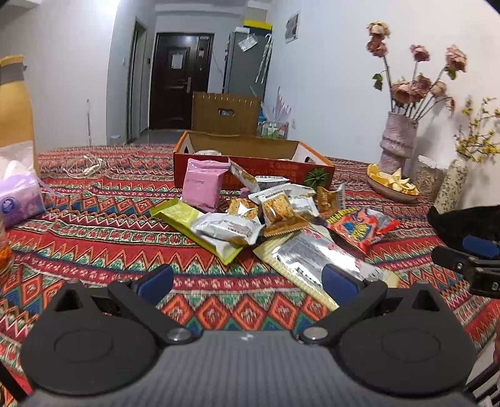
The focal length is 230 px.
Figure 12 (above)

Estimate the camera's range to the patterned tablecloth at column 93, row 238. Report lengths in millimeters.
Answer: 260
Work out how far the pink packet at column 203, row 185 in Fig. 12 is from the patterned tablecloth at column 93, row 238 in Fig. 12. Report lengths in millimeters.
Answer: 176
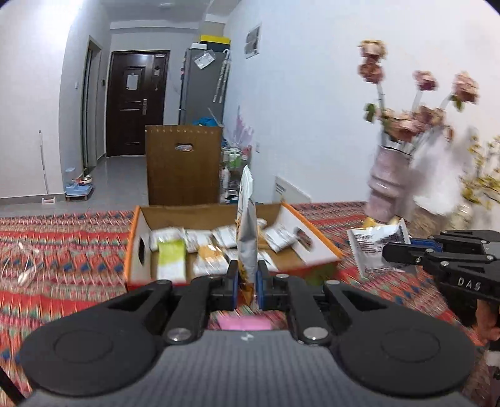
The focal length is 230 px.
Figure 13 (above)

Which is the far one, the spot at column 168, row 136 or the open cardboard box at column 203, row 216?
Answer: spot at column 168, row 136
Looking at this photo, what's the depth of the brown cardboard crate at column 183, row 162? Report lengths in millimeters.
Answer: 1075
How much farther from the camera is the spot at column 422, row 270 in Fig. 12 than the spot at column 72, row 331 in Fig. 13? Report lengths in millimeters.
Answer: 235
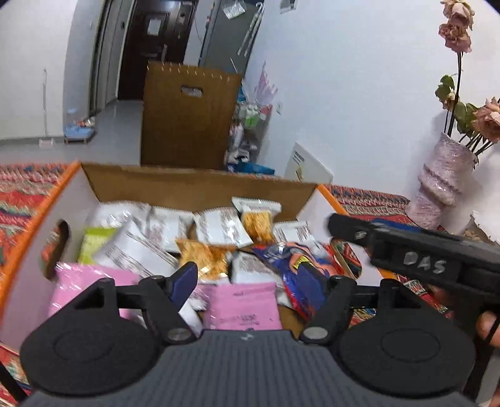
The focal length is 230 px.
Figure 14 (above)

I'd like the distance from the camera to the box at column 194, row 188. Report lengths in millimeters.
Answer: 274
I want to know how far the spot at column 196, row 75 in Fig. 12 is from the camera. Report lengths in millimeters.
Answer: 3956
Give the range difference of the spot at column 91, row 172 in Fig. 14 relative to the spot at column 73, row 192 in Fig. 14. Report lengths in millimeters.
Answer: 33
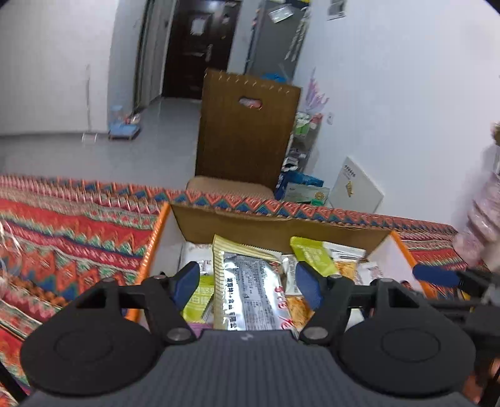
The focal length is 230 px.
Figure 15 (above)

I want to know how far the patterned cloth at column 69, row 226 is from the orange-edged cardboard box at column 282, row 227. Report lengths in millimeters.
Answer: 299
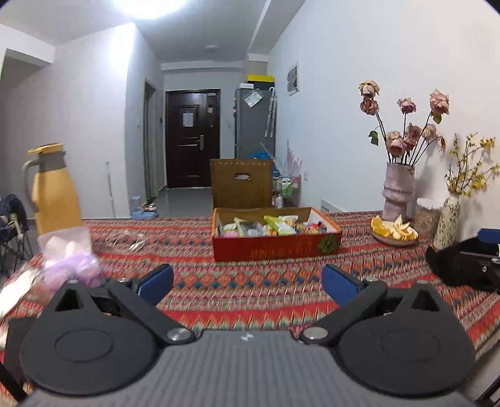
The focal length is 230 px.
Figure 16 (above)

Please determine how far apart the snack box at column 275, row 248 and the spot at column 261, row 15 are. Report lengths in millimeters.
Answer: 2804
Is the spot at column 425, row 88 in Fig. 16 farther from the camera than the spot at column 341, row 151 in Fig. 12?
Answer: No
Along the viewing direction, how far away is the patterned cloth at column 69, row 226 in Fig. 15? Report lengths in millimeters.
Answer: 263
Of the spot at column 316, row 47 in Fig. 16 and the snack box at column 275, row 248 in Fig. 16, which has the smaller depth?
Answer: snack box at column 275, row 248 in Fig. 16
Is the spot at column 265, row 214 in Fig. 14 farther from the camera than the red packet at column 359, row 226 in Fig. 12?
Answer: No
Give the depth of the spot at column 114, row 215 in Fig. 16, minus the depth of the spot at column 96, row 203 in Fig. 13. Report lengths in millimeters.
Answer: 547
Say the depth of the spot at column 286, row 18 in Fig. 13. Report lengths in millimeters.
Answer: 1259
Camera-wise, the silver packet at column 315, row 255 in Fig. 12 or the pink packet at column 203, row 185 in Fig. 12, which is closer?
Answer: silver packet
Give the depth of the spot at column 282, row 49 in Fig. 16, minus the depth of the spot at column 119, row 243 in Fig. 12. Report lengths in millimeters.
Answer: 2227
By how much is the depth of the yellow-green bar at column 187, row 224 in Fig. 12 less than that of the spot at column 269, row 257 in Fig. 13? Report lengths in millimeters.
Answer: 138
